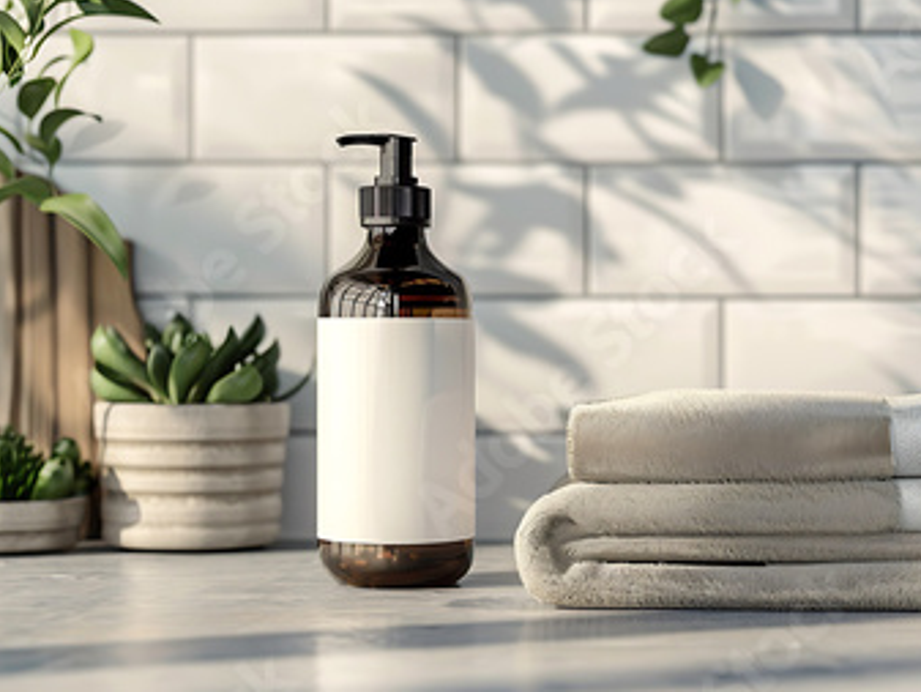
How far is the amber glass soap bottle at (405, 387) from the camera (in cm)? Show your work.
Endpoints: (397, 133), (394, 587)
Physical size ~ 24.5 cm
Size in pixels = sqrt((397 - 394)**2 + (587 - 133)**2) = 454 px
Focal length ~ 1250 px
Depth = focal length * physical size / size in pixels = 1250 * 24.5 / 454 = 67.5 cm
